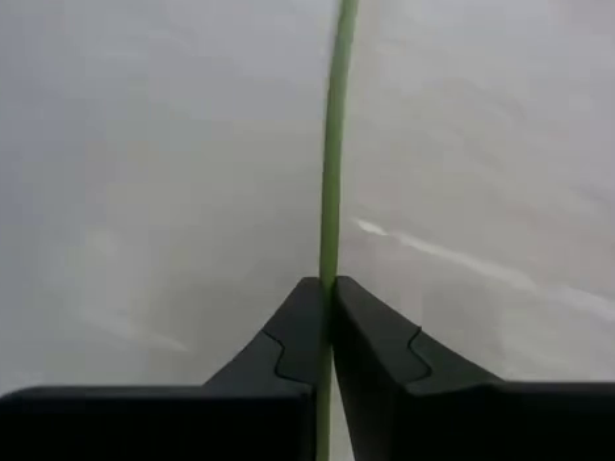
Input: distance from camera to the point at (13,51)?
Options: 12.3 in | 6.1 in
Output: 6.1 in
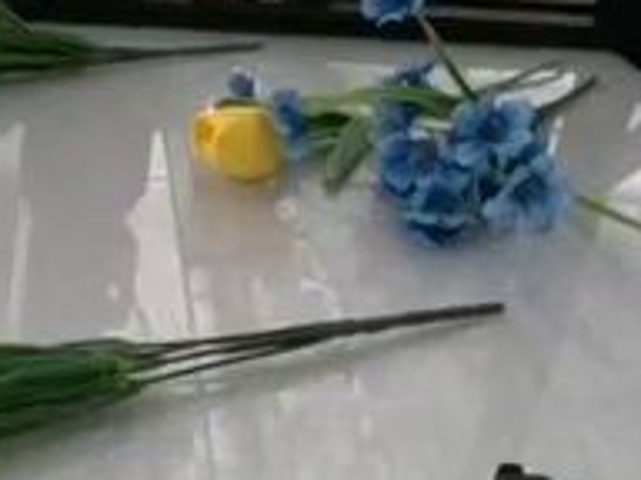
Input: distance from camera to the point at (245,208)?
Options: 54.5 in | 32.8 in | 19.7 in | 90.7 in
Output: 19.7 in
